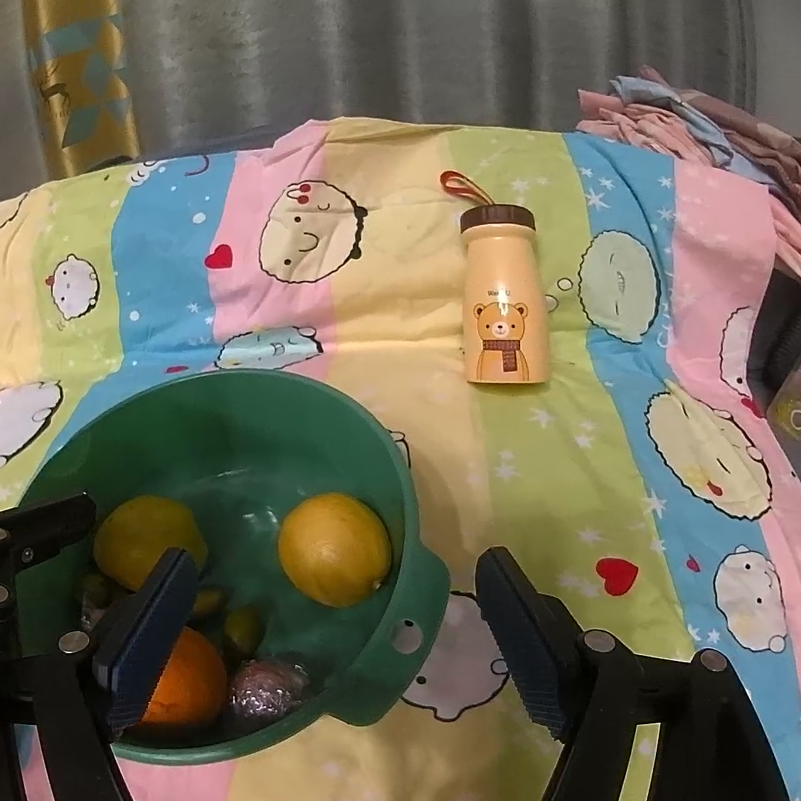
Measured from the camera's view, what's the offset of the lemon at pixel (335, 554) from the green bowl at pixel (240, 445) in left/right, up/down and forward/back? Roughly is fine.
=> Right 2 inches, then down 2 inches, then back 3 inches.
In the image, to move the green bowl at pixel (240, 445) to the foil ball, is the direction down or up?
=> Down.
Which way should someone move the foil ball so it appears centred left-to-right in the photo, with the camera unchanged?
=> Right.
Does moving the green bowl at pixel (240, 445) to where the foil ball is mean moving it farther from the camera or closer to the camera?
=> Closer.
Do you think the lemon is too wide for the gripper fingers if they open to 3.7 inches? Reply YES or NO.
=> NO.
